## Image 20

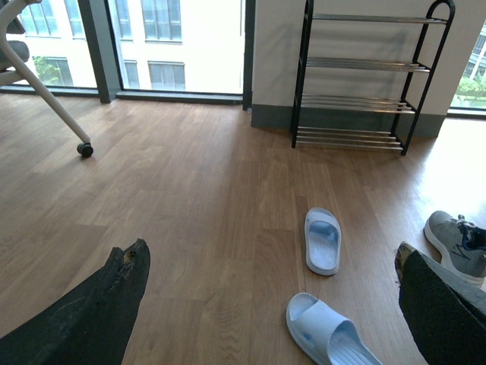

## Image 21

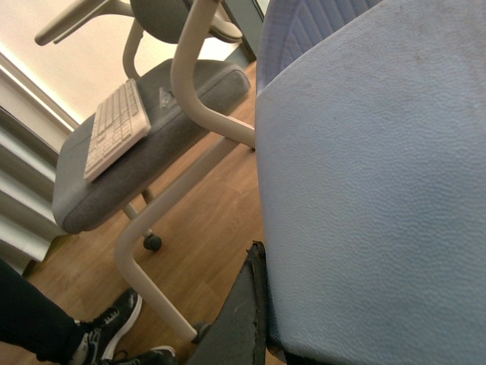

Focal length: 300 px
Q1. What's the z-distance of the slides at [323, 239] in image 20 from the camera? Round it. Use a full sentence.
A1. The camera is separated from the slides at [323, 239] in image 20 by 0.80 meters.

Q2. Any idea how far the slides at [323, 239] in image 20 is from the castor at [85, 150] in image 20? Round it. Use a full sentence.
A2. The distance from the slides at [323, 239] in image 20 to the castor at [85, 150] in image 20 is 1.00 meters.

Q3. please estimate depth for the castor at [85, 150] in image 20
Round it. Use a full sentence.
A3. The picture puts the castor at [85, 150] in image 20 at a depth of 1.23 meters.

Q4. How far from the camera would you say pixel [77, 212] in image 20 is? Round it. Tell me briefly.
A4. The depth of pixel [77, 212] in image 20 is 0.94 meters.

